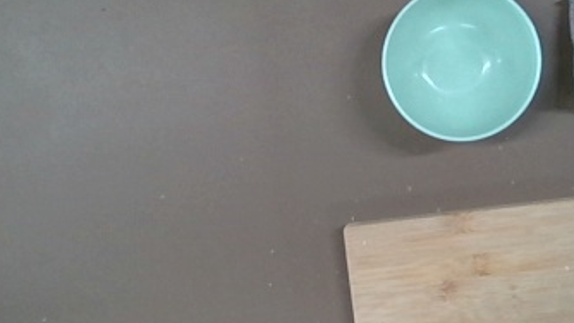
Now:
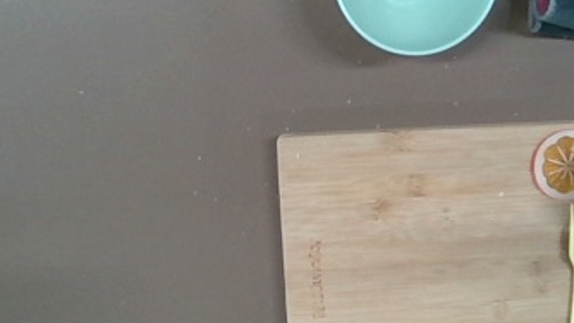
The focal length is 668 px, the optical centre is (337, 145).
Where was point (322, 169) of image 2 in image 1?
[388, 254]
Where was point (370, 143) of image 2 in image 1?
[432, 226]
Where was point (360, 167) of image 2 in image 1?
[424, 250]
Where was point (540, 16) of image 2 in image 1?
out of view
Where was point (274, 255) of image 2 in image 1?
out of view
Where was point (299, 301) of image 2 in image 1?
out of view
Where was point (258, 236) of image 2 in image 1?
out of view
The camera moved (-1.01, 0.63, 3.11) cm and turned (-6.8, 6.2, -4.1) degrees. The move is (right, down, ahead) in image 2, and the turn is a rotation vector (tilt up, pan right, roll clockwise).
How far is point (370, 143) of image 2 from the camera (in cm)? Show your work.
Same point in image 1: (432, 226)
Lens distortion: small
Corrected for the turn = (432, 226) rotated by (6.8, -6.2, 4.1) degrees = (356, 150)
Disparity in x = 356 - 370 = -14 px
Pixels from centre = 356 - 337 = 19 px
Depth = (focal length × move right - pixels from centre × move ahead) / disparity = (668 × (-1.01) - 19 × 3.11) / (-14) = (-674.68 - 59.09) / (-14) = -733.77 / (-14) = 52.4 cm
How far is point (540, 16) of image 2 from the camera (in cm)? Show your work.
Same point in image 1: out of view, so can't triangulate
Estimated depth ≈ 49.7 cm
